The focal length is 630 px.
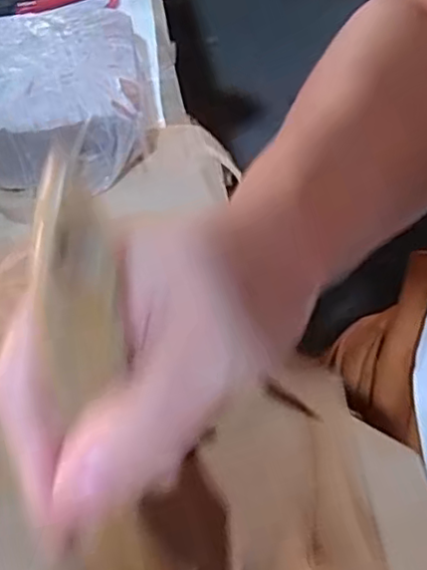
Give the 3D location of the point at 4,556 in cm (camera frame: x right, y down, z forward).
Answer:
(-8.4, 10.7, 25.0)

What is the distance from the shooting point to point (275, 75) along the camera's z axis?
1.670m

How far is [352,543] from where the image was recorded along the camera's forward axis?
0.211 meters

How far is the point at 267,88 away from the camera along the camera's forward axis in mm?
1663

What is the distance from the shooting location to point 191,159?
1.518 feet

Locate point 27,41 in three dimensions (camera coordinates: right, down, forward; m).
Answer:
(-0.142, -0.186, 0.455)

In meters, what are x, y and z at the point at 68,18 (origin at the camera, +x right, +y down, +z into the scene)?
(-0.116, -0.212, 0.478)

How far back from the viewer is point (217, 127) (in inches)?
63.43

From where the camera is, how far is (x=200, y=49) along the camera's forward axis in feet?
5.342

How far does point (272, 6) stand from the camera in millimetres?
1700

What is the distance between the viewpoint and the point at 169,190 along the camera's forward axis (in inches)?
17.70

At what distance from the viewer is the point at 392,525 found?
265mm
